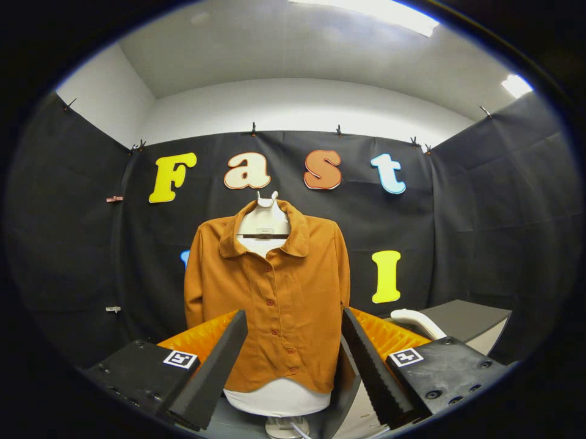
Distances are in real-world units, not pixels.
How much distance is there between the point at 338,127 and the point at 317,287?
114.7 centimetres

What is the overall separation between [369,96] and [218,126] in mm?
1399

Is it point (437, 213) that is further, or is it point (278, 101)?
point (278, 101)

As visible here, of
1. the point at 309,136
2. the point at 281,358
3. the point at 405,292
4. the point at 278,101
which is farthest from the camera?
the point at 278,101

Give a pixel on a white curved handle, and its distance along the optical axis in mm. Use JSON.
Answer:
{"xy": [419, 322], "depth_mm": 392}

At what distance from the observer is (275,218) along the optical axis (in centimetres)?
52.2

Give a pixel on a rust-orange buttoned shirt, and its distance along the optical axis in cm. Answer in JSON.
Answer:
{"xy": [267, 298], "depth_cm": 43.7}

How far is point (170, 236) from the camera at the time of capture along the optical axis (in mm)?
808

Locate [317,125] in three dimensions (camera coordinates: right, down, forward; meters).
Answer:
(0.165, -0.738, 1.215)

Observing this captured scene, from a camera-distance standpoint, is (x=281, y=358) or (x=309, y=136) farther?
(x=309, y=136)

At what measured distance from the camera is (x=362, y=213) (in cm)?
99.5

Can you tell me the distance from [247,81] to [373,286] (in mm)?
2026

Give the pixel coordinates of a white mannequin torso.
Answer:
(278,399)

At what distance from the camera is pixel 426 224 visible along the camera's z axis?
1.035 m

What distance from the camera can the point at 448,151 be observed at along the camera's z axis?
102.4 centimetres

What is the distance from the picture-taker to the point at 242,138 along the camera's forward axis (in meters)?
1.008

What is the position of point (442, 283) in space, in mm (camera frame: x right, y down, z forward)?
(893, 424, 883)

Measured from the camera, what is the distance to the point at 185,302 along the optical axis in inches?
15.89

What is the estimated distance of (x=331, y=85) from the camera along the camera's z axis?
4.634 ft

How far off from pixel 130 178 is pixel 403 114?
7.271ft
